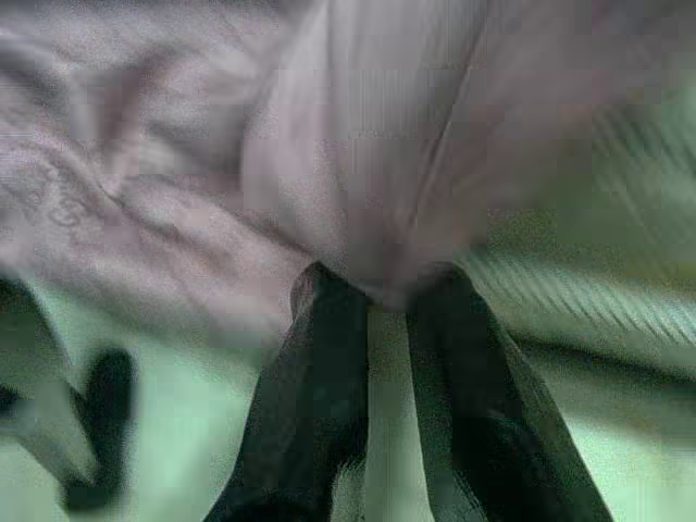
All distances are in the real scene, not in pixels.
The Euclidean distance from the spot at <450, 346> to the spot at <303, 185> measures 3.5 centimeters.
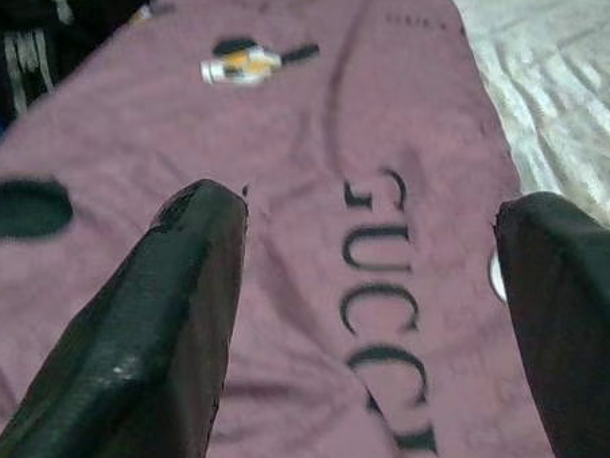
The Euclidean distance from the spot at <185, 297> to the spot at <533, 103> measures 55.3 centimeters.
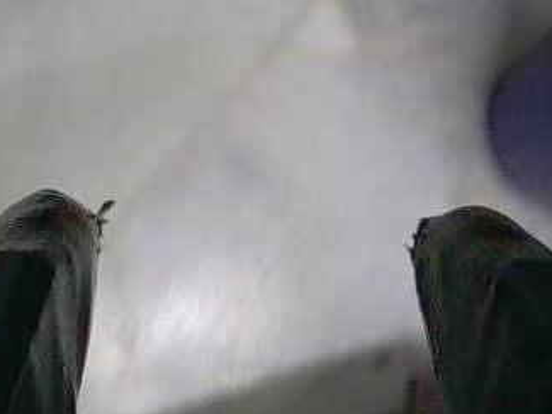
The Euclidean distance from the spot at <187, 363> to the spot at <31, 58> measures 30.7 centimeters.
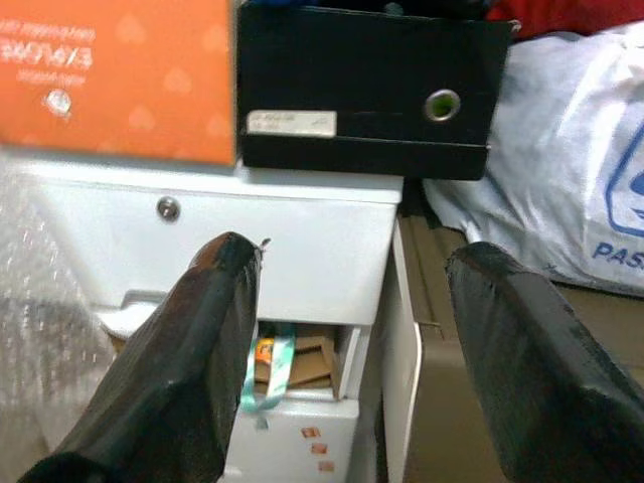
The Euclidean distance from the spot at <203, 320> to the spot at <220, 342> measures 0.5 centimeters.
